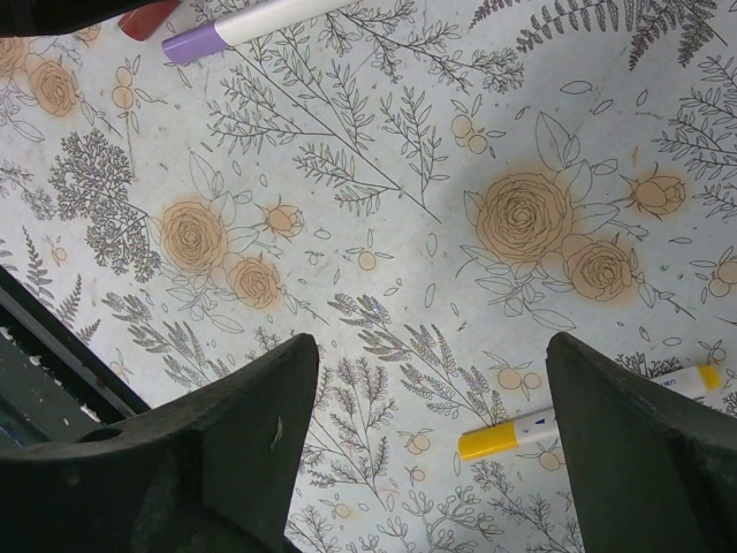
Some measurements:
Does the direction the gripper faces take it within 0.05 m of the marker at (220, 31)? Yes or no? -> no
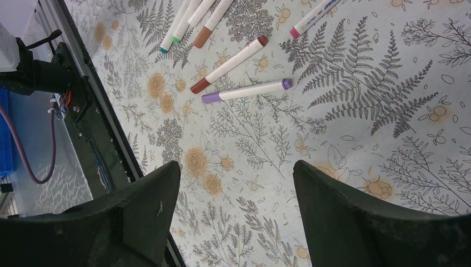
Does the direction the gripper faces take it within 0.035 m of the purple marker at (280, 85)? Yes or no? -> no
